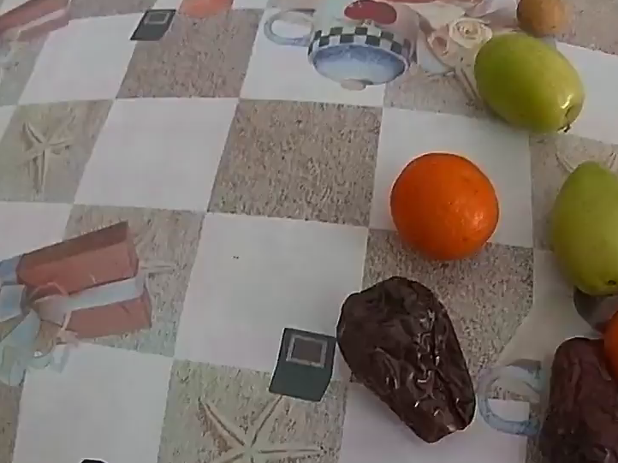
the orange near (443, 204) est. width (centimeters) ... 3.7
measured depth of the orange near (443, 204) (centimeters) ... 16.7
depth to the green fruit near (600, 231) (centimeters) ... 16.2
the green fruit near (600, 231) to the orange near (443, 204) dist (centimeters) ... 5.6
